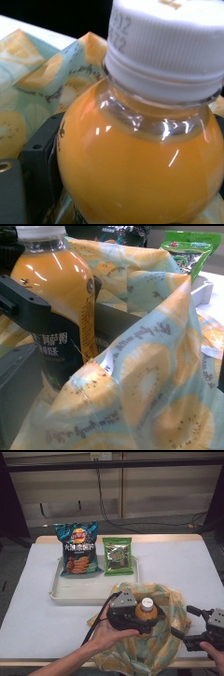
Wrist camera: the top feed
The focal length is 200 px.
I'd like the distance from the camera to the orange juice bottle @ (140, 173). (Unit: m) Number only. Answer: 0.058
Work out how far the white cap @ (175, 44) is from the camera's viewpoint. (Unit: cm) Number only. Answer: 4.6
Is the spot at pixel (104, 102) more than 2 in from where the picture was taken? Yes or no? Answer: yes
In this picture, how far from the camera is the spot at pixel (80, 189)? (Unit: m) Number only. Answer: 0.066
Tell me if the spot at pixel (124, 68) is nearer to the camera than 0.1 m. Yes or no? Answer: yes
